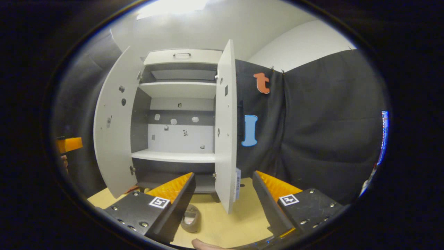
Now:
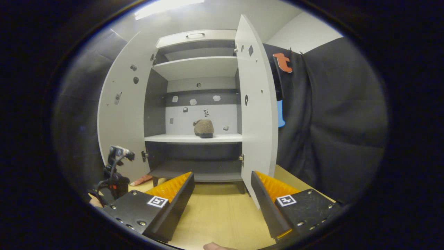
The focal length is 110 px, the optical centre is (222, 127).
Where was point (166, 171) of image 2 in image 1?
[150, 182]
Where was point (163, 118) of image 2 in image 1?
[146, 134]
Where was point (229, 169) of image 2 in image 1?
[205, 183]
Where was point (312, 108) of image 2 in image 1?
[285, 127]
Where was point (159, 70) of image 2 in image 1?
[144, 88]
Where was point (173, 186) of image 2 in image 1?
on the gripper
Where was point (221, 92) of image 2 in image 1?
[199, 113]
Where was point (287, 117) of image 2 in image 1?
[259, 136]
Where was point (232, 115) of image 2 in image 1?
[208, 136]
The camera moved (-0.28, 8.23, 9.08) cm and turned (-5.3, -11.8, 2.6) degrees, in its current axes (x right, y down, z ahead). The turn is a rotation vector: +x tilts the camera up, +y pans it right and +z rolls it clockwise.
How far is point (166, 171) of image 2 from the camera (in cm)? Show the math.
Same point in image 1: (150, 182)
Lens distortion: too large to triangulate
Estimated depth: about 44.3 cm
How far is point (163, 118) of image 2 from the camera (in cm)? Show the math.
Same point in image 1: (146, 134)
Lens distortion: too large to triangulate
Estimated depth: about 68.2 cm
